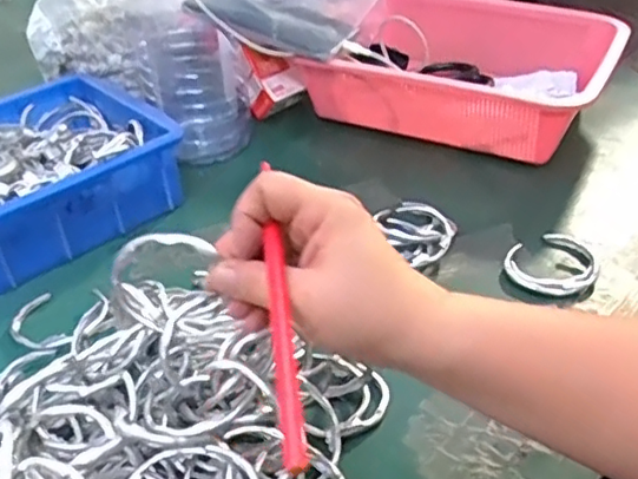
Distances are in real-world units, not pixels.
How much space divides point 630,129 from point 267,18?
37.3 centimetres

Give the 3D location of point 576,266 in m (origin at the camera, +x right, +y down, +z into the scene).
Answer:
(0.195, 0.020, 0.524)

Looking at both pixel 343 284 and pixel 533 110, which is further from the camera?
pixel 533 110

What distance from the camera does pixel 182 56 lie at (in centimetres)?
69.0

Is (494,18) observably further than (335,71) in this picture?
Yes

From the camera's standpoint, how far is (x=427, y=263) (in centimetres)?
52.5

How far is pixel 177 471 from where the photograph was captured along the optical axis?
0.378 m

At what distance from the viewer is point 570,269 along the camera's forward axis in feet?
1.714

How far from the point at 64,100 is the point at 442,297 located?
46.3cm

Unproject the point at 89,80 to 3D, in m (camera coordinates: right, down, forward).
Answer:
(-0.215, -0.148, 0.657)

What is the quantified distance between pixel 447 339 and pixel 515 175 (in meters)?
0.353

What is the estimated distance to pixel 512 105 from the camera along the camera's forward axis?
22.92 inches

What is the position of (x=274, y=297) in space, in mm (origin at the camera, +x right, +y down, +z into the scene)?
(-20, 26, 313)

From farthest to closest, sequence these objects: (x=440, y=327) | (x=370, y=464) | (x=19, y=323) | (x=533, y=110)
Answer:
1. (x=533, y=110)
2. (x=19, y=323)
3. (x=370, y=464)
4. (x=440, y=327)

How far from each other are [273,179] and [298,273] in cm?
4.5

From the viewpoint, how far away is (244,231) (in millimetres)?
333

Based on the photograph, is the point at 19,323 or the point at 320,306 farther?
the point at 19,323

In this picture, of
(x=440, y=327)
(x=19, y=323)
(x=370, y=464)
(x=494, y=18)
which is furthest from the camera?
(x=494, y=18)

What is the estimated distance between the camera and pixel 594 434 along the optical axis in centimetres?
32.1

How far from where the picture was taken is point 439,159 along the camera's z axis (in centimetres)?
64.4

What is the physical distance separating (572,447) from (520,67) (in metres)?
0.547

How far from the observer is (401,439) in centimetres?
40.5

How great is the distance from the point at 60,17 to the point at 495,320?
0.545 meters
